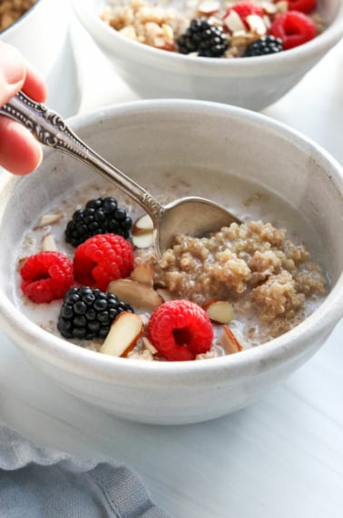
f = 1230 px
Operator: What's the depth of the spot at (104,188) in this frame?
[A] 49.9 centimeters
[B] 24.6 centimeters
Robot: [A] 49.9 centimeters
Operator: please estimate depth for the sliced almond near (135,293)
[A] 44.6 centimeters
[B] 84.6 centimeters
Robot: [A] 44.6 centimeters
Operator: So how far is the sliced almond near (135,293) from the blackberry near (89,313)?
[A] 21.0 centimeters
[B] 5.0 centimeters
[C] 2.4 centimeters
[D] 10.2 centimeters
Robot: [C] 2.4 centimeters
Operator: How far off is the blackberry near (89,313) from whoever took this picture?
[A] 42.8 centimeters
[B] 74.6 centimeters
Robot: [A] 42.8 centimeters
